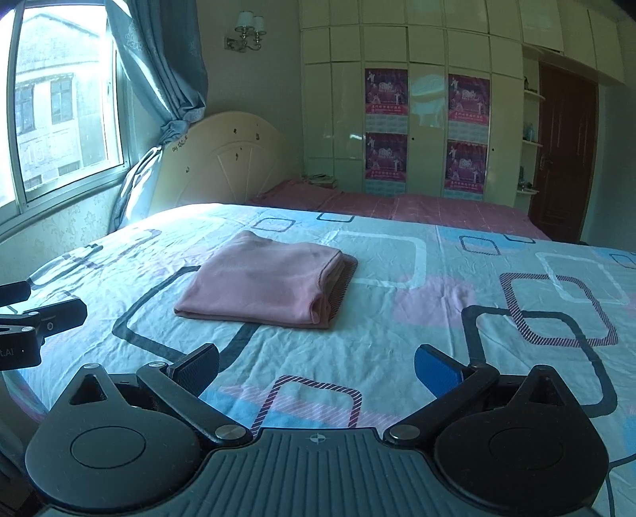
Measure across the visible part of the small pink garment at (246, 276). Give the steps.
Physical span ~ 24.1 cm
Edge pixels: (197, 272), (333, 284)
Apparent span = sqrt((333 - 197)**2 + (284 - 272)**2) = 137 px
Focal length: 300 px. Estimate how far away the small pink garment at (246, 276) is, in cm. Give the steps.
Distance from the camera = focal length * physical span / apparent span = 300 * 24.1 / 137 = 52.8 cm
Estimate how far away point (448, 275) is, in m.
0.552
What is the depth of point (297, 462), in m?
0.049
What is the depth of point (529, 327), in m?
0.398
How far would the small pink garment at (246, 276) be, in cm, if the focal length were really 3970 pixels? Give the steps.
Distance from the camera = focal length * physical span / apparent span = 3970 * 24.1 / 137 = 698.4 cm
